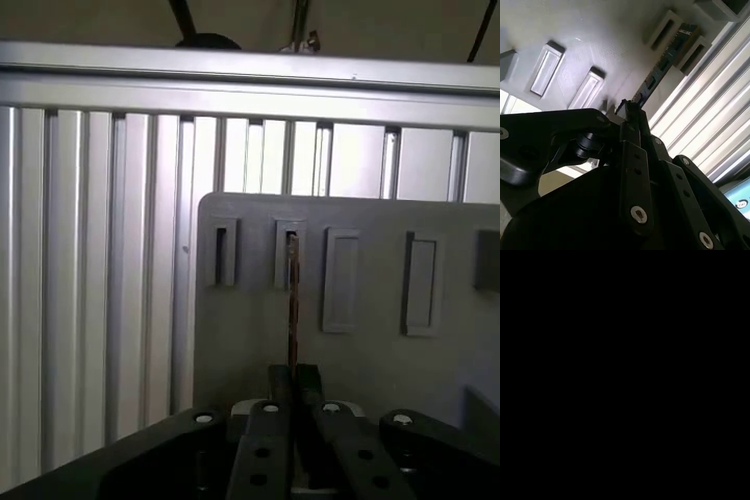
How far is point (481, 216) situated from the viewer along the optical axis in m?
0.230

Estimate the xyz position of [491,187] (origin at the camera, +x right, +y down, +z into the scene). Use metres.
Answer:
(0.140, -0.036, 0.235)

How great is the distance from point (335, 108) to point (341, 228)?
69mm

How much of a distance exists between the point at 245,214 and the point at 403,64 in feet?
0.407

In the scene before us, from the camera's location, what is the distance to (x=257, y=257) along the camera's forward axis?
0.234 metres

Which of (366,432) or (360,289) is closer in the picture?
(366,432)

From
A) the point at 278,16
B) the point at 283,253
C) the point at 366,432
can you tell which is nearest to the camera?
the point at 366,432

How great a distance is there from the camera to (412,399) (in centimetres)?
23.8

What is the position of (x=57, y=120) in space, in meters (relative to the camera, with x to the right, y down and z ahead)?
(-0.113, -0.076, 0.244)

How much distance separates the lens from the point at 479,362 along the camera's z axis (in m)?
0.236

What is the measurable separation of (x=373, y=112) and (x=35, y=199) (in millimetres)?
204

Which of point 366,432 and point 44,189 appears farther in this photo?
point 44,189

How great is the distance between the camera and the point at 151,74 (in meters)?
0.238

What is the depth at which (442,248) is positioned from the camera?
223 millimetres

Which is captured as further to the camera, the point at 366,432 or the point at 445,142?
the point at 445,142

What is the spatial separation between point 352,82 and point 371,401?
18.5 cm

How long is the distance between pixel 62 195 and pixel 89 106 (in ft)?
0.177

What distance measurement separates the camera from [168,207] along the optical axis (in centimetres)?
24.4

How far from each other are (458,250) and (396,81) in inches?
4.04

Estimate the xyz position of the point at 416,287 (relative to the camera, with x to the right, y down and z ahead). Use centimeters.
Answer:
(9.3, 2.1, 22.6)

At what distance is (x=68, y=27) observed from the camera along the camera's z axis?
1.089m

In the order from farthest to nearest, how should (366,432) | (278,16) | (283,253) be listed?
(278,16) → (283,253) → (366,432)

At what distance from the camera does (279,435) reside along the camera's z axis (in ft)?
0.331
